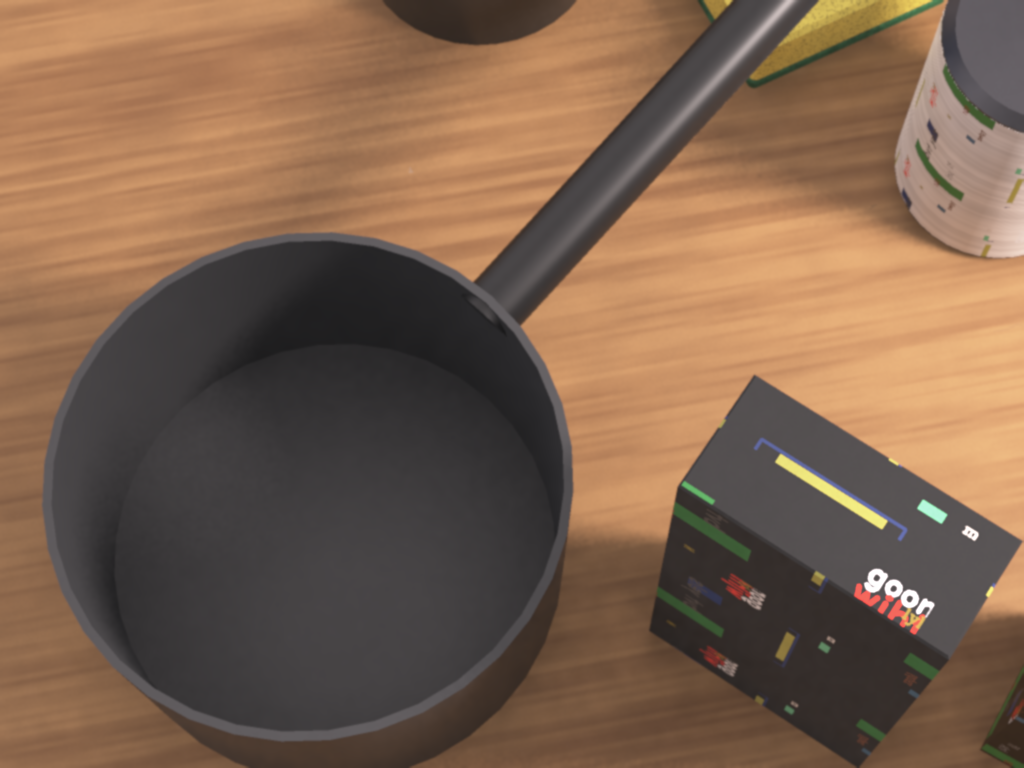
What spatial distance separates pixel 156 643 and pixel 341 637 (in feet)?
0.216

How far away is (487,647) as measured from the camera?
751 mm

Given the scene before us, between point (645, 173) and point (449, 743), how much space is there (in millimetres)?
207

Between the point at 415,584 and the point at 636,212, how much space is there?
0.168 metres

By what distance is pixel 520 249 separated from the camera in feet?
2.299

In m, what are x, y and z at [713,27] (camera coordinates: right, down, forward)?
(0.067, -0.119, 0.709)

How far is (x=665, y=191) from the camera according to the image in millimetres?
814

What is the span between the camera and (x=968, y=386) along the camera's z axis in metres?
0.785

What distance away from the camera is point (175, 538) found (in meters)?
0.766

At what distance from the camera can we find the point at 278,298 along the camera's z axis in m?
0.746

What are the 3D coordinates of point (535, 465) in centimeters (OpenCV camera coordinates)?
(0.9, 3.0, 77.3)

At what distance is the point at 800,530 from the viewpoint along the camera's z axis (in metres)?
0.583

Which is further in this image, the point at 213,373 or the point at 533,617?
the point at 213,373

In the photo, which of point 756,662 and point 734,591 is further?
point 756,662

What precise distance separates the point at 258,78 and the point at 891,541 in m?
0.362

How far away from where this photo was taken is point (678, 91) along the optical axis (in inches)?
27.69

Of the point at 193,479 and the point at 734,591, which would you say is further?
the point at 193,479
